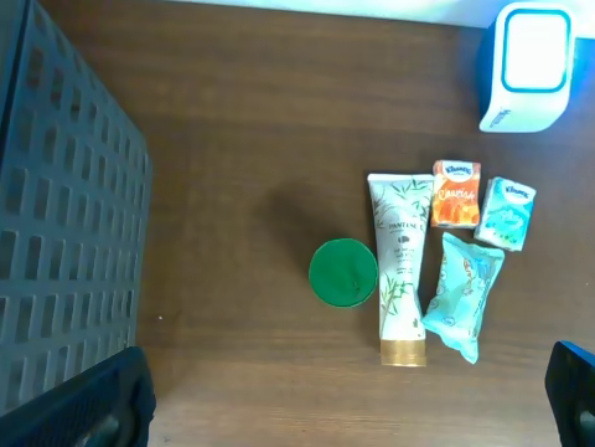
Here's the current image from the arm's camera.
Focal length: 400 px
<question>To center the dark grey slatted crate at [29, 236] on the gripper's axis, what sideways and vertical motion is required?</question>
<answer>Left by 197 mm, down by 42 mm.</answer>
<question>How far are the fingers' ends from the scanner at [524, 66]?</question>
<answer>441 mm.</answer>
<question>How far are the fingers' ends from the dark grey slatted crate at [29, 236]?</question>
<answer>248 mm.</answer>
